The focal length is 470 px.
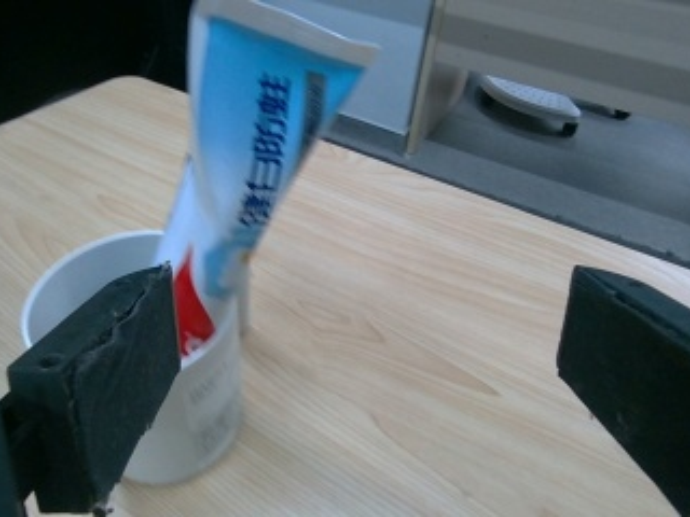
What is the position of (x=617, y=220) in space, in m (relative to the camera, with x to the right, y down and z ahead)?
(0.779, -0.108, 1.360)

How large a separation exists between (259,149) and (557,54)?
4.292 feet

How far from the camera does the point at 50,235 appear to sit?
328mm

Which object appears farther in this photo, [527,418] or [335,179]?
[335,179]

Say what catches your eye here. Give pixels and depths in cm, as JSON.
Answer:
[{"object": "tube", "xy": [251, 162], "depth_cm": 12.8}, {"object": "cup", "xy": [205, 408], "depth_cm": 18.2}]

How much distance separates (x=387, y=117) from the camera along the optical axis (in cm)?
148.3

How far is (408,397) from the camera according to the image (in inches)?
10.34

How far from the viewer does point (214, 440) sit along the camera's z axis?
0.677ft

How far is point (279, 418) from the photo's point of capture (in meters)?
0.246

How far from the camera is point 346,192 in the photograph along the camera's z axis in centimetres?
39.6

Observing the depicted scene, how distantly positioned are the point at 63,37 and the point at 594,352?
5.489 feet

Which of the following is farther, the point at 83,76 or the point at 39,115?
the point at 83,76

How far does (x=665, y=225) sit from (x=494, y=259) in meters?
1.304

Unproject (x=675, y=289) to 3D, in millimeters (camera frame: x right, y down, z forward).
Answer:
(243, 23, 350)

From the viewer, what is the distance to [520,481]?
0.235 metres

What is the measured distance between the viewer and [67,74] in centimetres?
141.3

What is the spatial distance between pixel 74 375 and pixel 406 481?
20.5 cm

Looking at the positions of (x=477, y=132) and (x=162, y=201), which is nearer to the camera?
(x=162, y=201)
